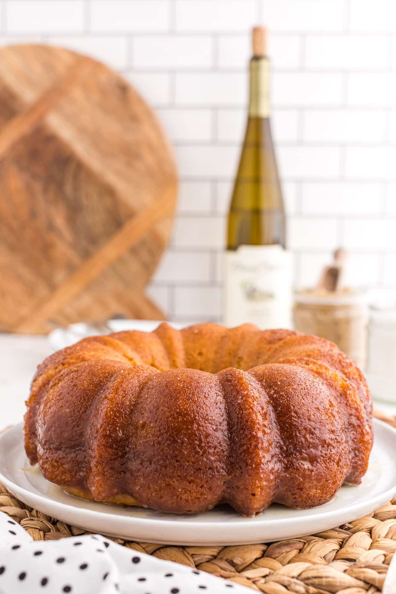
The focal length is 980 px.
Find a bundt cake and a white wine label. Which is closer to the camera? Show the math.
Bundt cake: pixel (200, 418), depth ≈ 69.4 cm
White wine label: pixel (258, 286), depth ≈ 113.0 cm
Compare the depths: 69.4 < 113.0
Closer to the camera: bundt cake
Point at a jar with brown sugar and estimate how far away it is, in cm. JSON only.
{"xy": [335, 319], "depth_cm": 103.3}
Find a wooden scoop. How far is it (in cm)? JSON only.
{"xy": [333, 272], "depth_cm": 107.0}
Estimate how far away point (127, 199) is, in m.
1.292
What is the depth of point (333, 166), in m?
1.308
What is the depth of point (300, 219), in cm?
132.4
